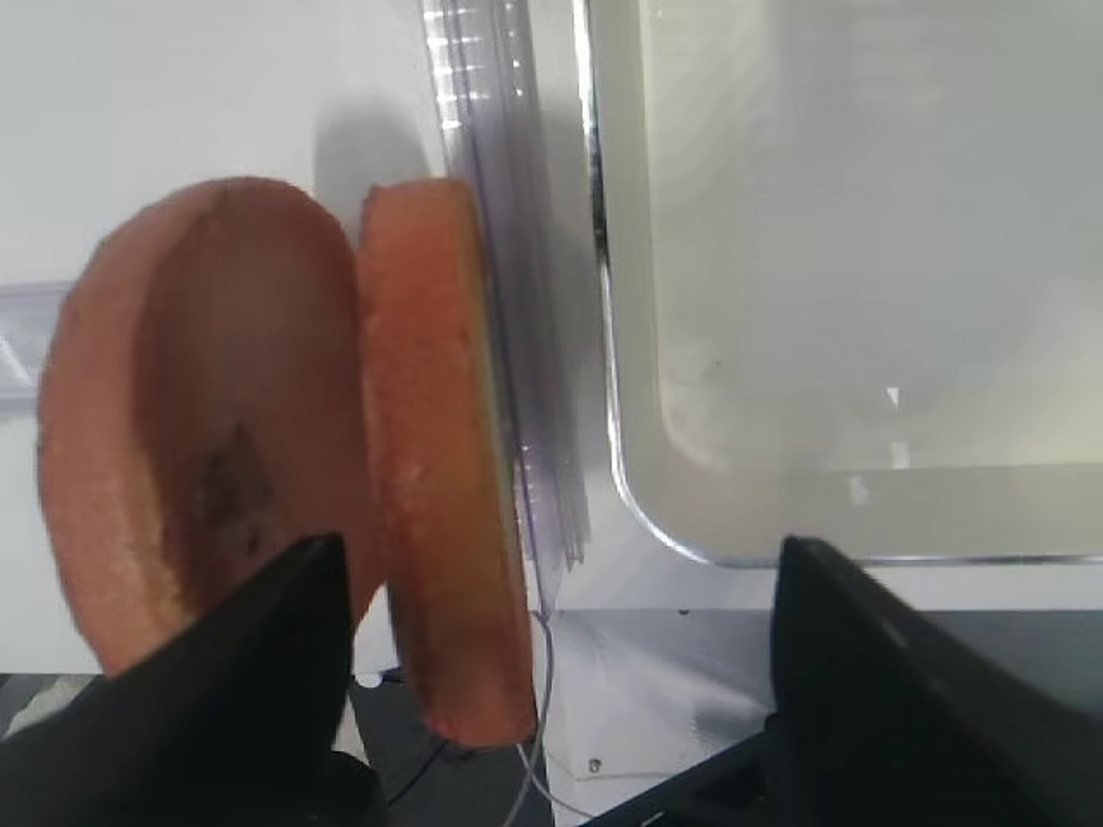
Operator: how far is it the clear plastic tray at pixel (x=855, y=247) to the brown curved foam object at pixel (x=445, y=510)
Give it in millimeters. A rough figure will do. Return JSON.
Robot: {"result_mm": 116}
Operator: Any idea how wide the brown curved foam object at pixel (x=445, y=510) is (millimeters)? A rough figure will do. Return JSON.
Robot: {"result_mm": 17}
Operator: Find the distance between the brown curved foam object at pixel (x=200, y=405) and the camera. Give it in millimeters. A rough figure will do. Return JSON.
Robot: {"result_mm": 123}
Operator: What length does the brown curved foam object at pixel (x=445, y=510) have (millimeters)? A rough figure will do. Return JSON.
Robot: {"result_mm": 86}
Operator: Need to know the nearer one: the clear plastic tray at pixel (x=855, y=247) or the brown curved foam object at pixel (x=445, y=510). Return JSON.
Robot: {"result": "brown curved foam object"}
